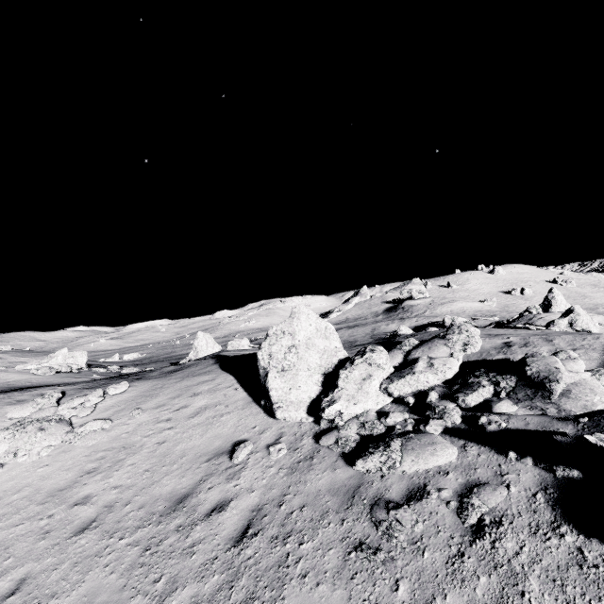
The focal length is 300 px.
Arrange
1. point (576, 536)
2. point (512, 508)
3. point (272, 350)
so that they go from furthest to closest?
point (272, 350)
point (512, 508)
point (576, 536)

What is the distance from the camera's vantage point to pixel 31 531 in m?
7.20

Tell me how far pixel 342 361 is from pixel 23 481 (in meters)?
10.4

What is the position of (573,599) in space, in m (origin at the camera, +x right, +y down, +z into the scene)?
(3.13, 3.44, 3.49)

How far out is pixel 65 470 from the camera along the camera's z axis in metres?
9.30

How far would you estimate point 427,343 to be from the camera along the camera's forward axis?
10.4 m

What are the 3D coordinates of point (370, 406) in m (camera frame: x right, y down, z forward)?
(1.88, 2.86, 8.29)

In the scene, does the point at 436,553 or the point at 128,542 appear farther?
the point at 128,542

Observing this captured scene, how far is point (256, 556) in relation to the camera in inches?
208

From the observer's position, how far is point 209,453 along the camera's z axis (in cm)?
860

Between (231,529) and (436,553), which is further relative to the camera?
(231,529)

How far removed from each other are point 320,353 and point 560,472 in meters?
6.84

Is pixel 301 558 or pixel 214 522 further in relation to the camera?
pixel 214 522

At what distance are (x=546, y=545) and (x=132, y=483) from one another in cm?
903

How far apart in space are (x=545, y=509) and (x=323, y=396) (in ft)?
18.0

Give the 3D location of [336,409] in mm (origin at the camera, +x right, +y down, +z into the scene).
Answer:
(941, 2926, 8250)

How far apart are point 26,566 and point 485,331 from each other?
15.9 m

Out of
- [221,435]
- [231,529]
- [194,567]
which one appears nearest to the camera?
[194,567]

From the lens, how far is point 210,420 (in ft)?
34.1

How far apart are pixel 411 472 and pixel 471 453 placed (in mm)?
1209

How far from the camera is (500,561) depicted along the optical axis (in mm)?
4055

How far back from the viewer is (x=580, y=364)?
6.85 meters

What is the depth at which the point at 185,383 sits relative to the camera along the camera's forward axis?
46.6 ft
